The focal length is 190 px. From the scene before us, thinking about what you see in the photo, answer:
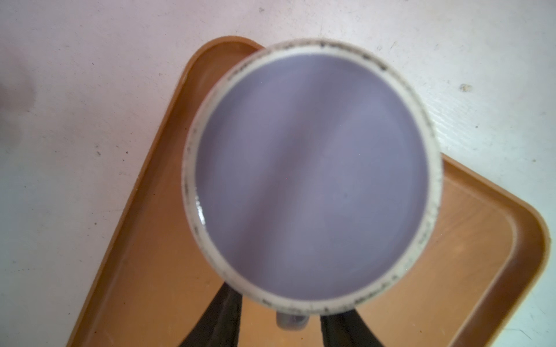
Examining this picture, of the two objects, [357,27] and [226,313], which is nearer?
[226,313]

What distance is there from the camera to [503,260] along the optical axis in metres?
0.139

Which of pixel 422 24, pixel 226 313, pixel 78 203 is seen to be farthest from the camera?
pixel 78 203

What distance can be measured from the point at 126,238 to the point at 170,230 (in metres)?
0.035

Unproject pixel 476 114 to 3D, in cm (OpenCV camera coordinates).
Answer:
(13.5, -3.6, 13.3)

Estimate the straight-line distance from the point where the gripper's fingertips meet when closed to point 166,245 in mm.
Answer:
103

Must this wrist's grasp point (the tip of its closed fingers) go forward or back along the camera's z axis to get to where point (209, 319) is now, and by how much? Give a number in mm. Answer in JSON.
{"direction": "back", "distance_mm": 31}

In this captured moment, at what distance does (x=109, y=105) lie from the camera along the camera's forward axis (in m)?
0.144

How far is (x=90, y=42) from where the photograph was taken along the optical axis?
14.0cm

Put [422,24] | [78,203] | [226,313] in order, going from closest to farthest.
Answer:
1. [226,313]
2. [422,24]
3. [78,203]

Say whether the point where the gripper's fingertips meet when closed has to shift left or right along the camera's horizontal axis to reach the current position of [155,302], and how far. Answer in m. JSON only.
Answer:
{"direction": "left", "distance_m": 0.099}

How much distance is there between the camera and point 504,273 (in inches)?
5.50

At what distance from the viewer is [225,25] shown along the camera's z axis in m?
0.134

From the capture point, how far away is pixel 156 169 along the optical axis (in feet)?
0.470

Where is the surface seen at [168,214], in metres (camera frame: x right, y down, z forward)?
(-0.084, 0.031, 0.148)

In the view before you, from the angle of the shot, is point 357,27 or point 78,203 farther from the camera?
point 78,203

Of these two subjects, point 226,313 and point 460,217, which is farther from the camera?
point 460,217

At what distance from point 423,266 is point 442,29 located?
0.155 m

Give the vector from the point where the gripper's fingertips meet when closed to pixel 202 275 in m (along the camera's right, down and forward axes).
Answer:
(-0.059, 0.026, 0.056)

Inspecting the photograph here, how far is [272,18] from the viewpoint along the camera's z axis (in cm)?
13.2

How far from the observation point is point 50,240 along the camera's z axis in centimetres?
15.7

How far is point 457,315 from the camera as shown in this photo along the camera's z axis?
0.476ft

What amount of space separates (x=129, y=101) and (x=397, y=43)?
193mm

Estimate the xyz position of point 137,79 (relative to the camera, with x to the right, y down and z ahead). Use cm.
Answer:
(-10.3, -6.2, 14.1)

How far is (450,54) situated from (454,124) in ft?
0.144

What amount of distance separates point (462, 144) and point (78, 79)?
0.280 m

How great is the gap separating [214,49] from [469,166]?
193 mm
